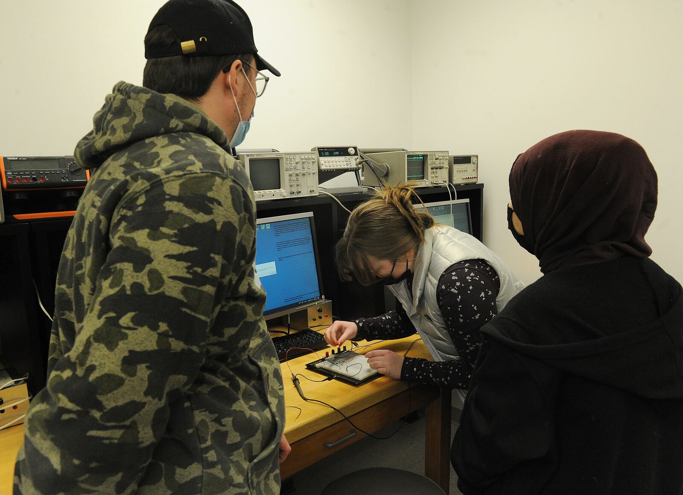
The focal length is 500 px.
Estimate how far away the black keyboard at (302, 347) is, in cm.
180.7
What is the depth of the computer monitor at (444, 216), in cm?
265.2
